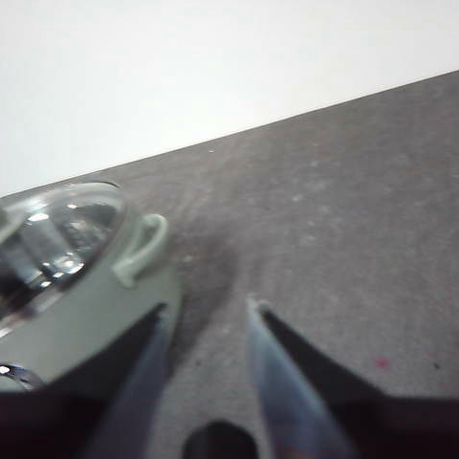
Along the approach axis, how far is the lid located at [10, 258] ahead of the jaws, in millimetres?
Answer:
312 millimetres
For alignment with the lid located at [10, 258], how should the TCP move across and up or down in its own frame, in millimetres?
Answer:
221 millimetres left, 129 millimetres down
